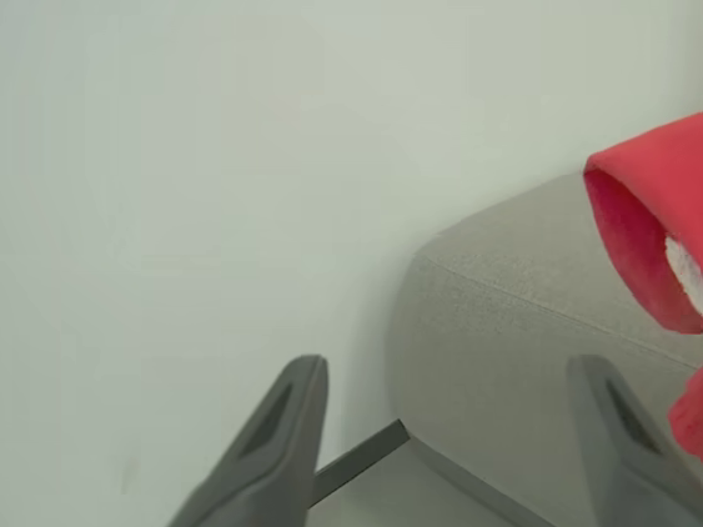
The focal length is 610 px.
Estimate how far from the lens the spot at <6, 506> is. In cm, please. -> 54.3
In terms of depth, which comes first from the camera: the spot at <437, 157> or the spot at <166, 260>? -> spot at <166, 260>
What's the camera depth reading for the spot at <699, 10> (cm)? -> 98.9
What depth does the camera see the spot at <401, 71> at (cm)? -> 64.7
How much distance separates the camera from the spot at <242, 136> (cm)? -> 56.5
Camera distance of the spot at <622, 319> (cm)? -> 47.9
